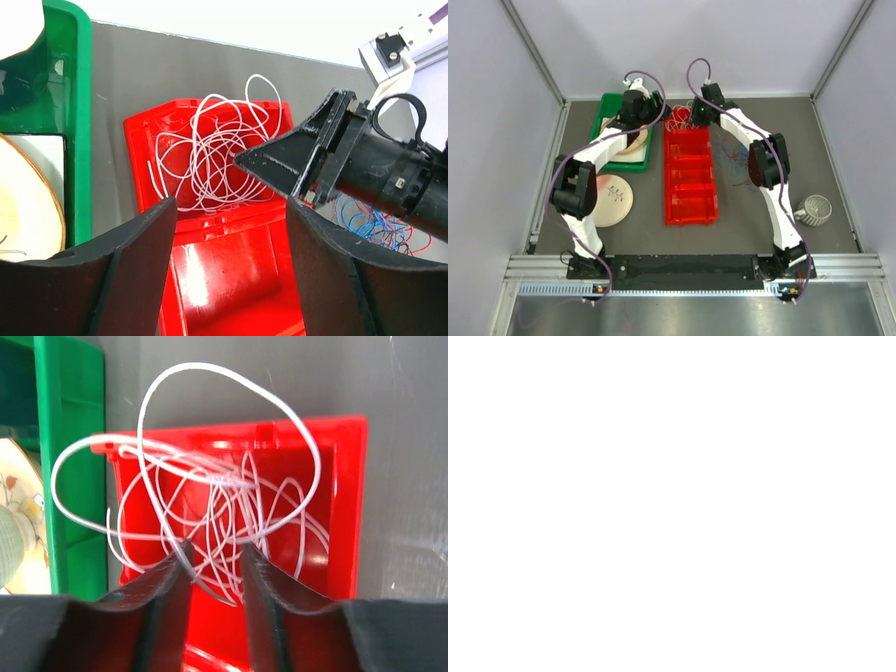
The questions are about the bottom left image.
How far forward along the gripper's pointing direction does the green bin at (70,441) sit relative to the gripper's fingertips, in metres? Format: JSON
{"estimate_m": 0.102}

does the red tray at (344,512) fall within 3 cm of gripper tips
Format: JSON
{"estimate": false}

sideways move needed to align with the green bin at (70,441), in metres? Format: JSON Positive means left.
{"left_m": 0.121}

